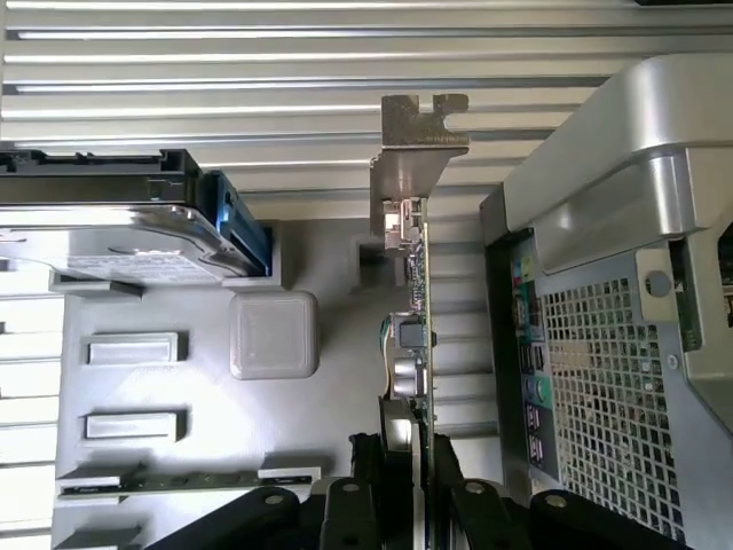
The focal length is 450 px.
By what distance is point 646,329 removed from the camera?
6.28 inches

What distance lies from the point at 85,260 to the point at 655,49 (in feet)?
1.31

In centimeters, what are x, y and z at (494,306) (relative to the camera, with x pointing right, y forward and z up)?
(8.1, 28.2, -1.6)

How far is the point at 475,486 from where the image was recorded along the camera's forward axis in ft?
0.34

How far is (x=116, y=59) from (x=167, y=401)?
0.24 meters

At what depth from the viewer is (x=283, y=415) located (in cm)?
27.8

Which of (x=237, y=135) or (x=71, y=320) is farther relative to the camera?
(x=237, y=135)

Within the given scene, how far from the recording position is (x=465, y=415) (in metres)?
0.29

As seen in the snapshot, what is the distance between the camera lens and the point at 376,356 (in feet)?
0.94

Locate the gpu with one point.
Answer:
[415, 327]

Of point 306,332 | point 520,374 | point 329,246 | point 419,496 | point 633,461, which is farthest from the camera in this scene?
point 329,246

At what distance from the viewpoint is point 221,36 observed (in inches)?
12.54

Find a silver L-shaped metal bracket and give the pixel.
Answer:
(420, 154)

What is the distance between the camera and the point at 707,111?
139mm

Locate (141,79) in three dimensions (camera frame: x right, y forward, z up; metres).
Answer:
(-0.156, 0.311, 0.140)

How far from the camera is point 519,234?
0.25m

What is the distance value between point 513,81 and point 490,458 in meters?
0.26

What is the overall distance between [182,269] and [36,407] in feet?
0.50

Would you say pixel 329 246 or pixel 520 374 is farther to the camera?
pixel 329 246
